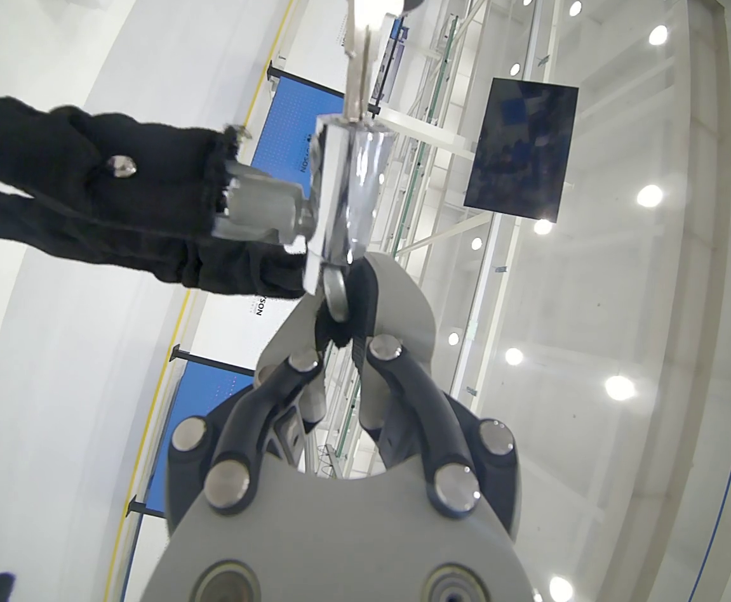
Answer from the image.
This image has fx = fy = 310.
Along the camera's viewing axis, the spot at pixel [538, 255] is 383.5 cm out.
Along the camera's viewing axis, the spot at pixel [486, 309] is 381.7 cm out.
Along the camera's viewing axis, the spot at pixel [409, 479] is 6.6 cm out.
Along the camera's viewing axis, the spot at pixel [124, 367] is 187.7 cm out.
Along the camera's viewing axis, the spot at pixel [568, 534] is 357.1 cm out.
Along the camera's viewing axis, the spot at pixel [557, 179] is 265.0 cm out.
